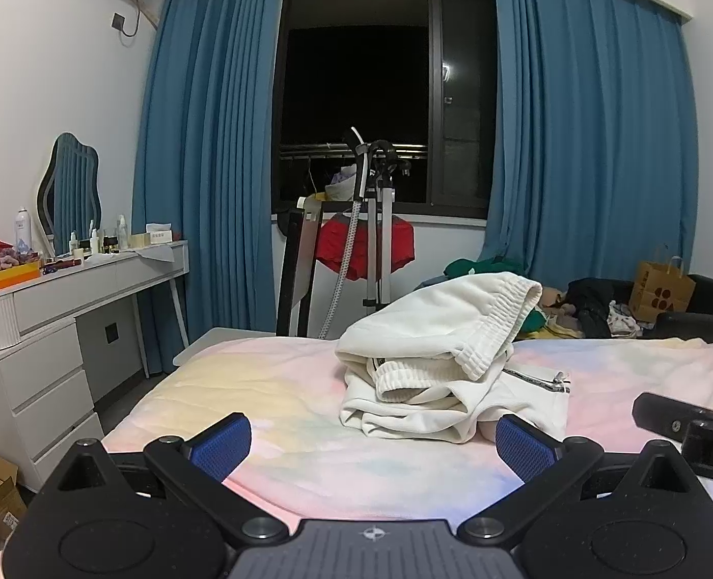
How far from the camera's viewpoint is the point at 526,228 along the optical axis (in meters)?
1.739

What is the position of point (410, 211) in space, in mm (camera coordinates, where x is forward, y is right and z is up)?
(2052, 295, 435)

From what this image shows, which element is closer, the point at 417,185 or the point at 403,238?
the point at 403,238

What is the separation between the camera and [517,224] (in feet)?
5.669

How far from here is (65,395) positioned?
103.2cm

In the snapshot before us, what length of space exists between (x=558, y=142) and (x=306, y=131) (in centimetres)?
142.8

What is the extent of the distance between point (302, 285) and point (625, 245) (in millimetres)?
1614

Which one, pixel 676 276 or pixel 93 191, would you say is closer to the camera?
pixel 676 276

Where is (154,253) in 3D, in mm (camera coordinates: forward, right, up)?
(1612, -953, 186)

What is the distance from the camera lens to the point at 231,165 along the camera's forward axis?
6.399 ft

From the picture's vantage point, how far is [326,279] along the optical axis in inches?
76.97

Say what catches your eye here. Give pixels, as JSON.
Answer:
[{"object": "white garment", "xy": [442, 374]}, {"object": "bed", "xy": [279, 379]}]

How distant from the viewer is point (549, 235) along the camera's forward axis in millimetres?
1687

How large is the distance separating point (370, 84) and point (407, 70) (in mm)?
234

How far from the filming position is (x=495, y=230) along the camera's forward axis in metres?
1.769

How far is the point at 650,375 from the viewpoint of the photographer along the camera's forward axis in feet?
1.899

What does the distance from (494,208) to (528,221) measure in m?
0.184

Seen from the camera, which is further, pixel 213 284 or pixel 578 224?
pixel 213 284
